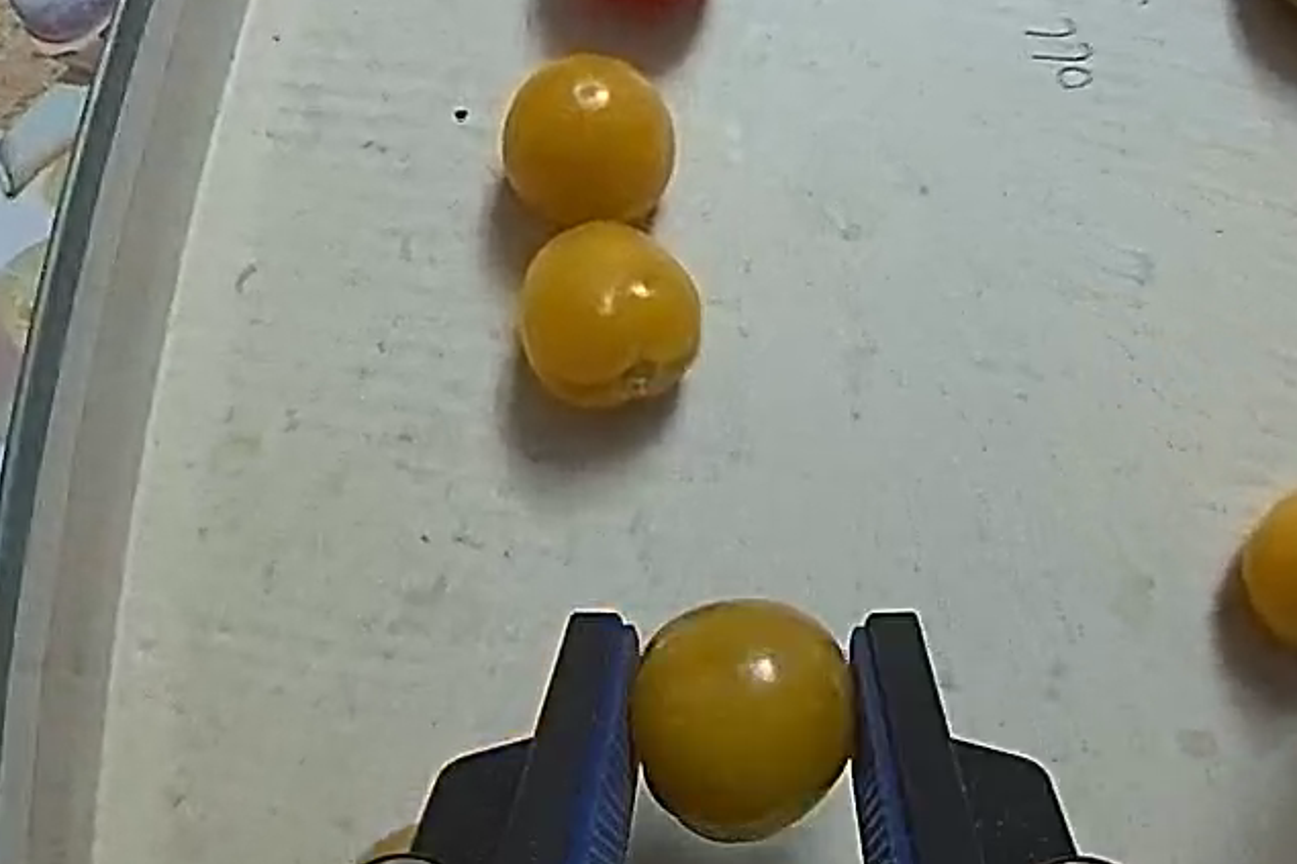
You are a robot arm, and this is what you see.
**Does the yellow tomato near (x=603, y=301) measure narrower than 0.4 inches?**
No.

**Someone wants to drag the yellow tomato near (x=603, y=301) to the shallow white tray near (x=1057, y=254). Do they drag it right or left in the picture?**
right

